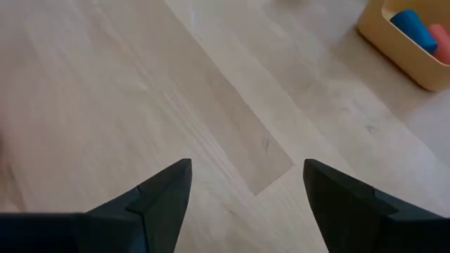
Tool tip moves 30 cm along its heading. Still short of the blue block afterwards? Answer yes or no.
no
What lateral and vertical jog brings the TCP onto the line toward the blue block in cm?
right: 21.2 cm / up: 8.0 cm
